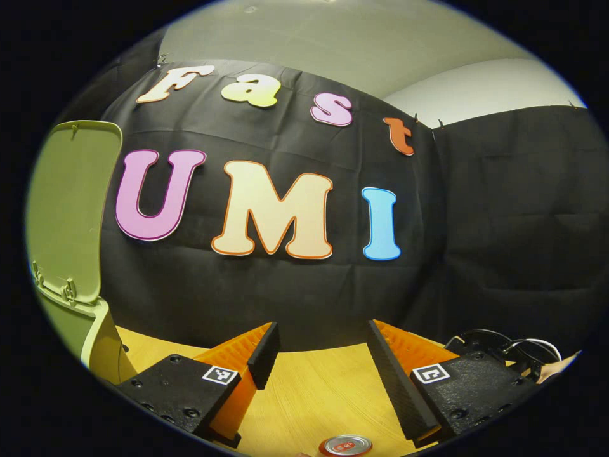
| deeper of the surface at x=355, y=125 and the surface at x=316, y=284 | the surface at x=355, y=125 |
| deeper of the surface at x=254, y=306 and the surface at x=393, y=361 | the surface at x=254, y=306 |
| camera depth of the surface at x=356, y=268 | 59.8 centimeters |
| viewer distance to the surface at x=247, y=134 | 55.0 centimeters |
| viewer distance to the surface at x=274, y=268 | 52.2 centimeters |
